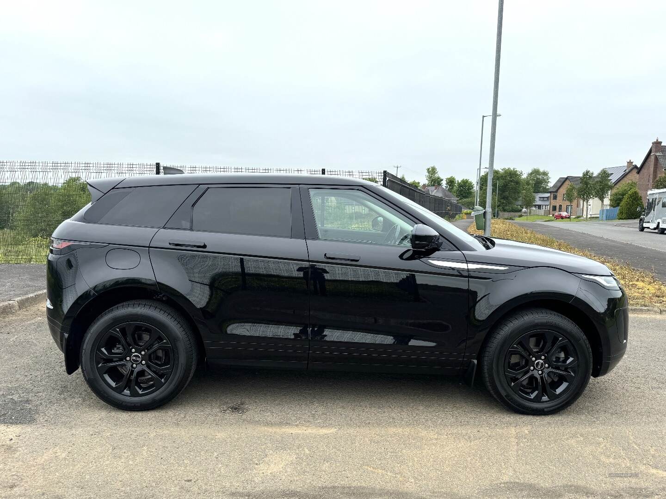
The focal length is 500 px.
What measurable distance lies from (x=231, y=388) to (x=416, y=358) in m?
1.51

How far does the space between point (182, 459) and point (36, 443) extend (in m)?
0.95

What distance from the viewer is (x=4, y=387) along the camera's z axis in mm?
3928

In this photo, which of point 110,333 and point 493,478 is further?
point 110,333

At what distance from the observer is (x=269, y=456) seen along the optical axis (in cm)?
294

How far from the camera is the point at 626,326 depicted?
371cm

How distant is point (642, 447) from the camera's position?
3084 mm

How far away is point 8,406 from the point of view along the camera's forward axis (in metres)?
3.58

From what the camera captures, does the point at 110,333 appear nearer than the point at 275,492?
No

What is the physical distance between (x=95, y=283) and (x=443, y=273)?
245 cm

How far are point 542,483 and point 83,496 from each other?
7.79 ft

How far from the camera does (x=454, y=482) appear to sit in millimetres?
2680

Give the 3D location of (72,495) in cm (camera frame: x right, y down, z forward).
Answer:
(-131, 124, 251)

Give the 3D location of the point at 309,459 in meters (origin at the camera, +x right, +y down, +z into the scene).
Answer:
(-0.14, 1.22, 2.92)

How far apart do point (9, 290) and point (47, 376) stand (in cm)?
401

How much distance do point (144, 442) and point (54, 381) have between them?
4.92 feet

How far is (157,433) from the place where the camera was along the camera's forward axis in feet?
10.5

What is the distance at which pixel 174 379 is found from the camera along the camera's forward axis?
3.53 m

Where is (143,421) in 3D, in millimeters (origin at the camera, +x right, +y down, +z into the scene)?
(-1285, 1169, 3393)

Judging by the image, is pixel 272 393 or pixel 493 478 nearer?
pixel 493 478

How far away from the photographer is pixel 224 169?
581 centimetres
